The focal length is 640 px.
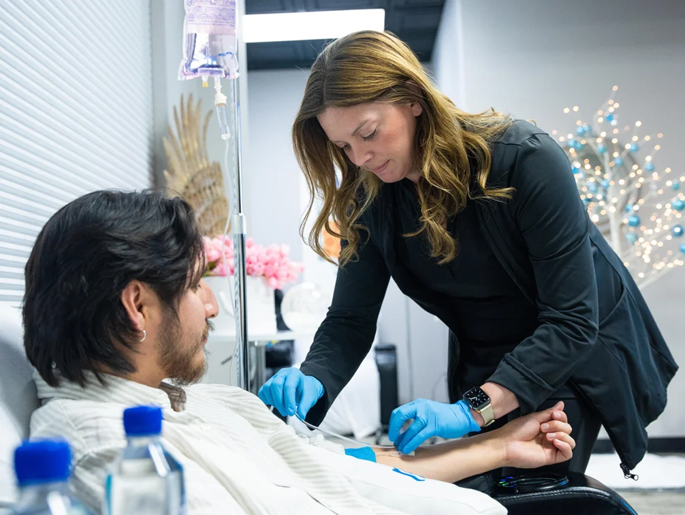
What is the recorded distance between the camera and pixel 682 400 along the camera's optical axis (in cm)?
383

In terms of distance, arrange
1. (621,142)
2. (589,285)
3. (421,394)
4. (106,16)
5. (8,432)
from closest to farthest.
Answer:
(8,432) < (589,285) < (106,16) < (621,142) < (421,394)

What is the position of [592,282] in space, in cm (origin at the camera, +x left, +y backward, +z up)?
(-47, -121, -5)

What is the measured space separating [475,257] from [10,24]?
134cm

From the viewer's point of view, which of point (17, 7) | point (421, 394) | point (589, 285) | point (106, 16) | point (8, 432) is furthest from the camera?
point (421, 394)

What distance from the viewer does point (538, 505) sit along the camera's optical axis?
39.8 inches

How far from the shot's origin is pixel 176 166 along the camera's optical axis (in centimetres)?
284

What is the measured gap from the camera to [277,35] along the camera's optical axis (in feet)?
14.7

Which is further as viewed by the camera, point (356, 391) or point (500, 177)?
point (356, 391)

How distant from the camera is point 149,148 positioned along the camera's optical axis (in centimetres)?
293

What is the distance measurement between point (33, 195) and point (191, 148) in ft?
3.93

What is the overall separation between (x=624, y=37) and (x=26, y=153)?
143 inches

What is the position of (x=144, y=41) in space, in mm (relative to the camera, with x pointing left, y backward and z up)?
(904, -2928, 985)

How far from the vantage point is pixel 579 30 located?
13.2ft

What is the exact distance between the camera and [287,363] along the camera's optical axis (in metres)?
4.21

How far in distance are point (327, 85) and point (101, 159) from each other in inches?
53.8

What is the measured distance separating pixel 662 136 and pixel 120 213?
3.90 meters

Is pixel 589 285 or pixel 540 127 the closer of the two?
pixel 589 285

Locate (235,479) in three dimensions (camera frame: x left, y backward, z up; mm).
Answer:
(124, -747, -259)

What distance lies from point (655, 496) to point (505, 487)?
7.42ft

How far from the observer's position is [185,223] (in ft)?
3.05

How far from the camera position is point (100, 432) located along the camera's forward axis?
2.39 ft

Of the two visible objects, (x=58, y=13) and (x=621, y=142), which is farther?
(x=621, y=142)
